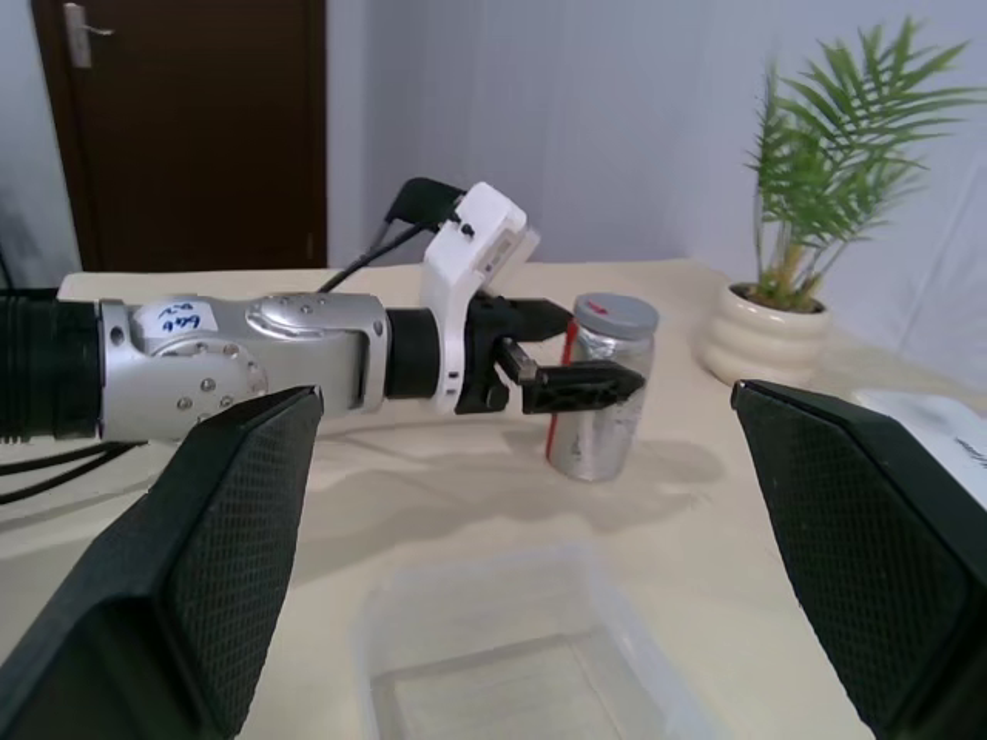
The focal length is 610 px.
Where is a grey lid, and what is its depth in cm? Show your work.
Pixel: (611, 315)
Opposite edges: (574, 308), (657, 323)
Apparent size = √((657 - 574)² + (323 - 308)²) = 84 px
Actual size ≈ 4.6 cm
Depth = focal length · actual size / apparent size = 610 · 4.6 / 84 = 33.4 cm
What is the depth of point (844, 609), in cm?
7.3
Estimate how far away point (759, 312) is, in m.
0.496
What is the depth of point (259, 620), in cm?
7.4
